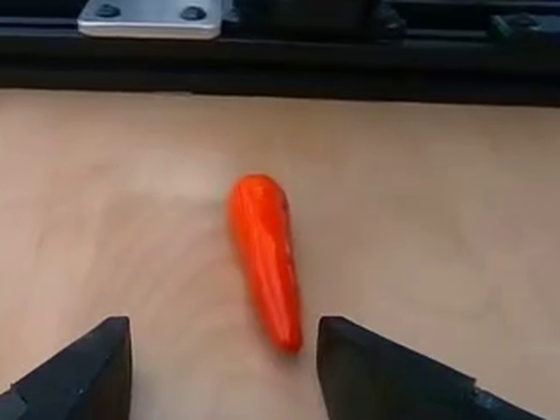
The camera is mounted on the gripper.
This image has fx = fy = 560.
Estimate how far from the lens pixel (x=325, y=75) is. About 8.3 in
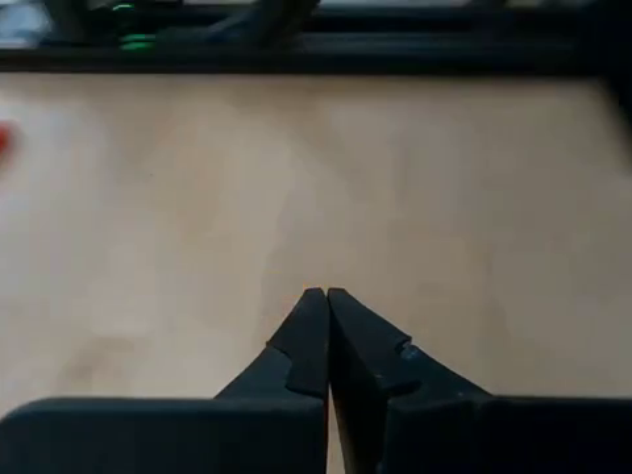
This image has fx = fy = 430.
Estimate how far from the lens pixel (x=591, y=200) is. About 8.9 in
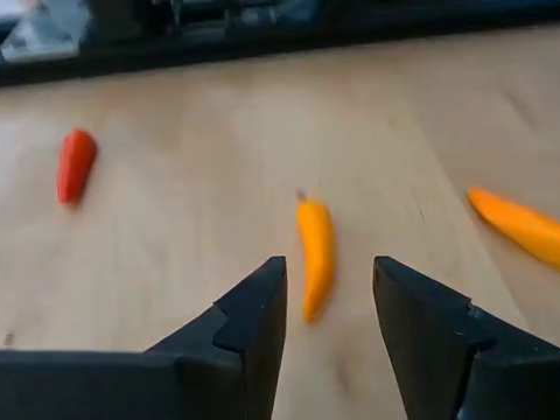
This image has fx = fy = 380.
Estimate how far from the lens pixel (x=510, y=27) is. About 11.1 in
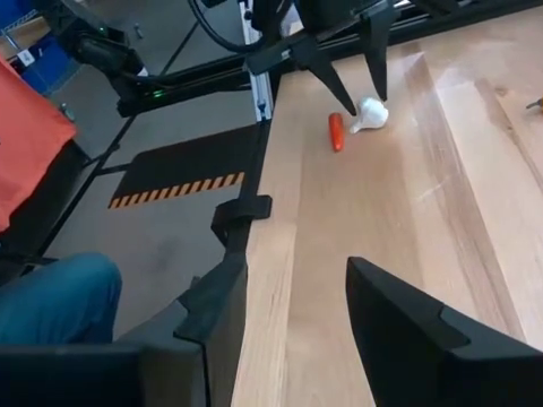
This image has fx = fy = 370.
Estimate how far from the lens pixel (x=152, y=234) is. About 67.1 in
